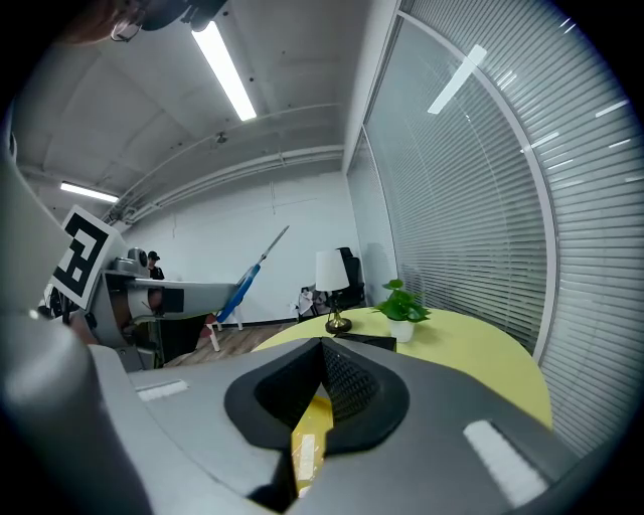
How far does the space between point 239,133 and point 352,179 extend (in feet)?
6.45

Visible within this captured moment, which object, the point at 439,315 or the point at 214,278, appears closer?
the point at 439,315

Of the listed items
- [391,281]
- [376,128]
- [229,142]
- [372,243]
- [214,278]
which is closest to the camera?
[391,281]

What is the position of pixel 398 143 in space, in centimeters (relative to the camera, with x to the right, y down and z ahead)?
(53.1, -79.7, 83.0)

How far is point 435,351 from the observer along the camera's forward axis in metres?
0.38

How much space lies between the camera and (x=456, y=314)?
54.6 centimetres

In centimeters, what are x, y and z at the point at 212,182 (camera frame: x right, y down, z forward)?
(-192.2, -135.3, 218.1)

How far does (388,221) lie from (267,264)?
2.11 m

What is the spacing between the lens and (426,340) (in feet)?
1.48

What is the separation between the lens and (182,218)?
2.62 meters

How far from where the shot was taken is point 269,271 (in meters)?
2.61

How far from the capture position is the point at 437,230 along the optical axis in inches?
28.05

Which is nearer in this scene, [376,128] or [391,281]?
[391,281]

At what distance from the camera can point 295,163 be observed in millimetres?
2250

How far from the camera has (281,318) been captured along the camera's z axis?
261.4 centimetres

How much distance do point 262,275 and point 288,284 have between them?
19.90 inches

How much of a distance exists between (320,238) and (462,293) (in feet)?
7.23
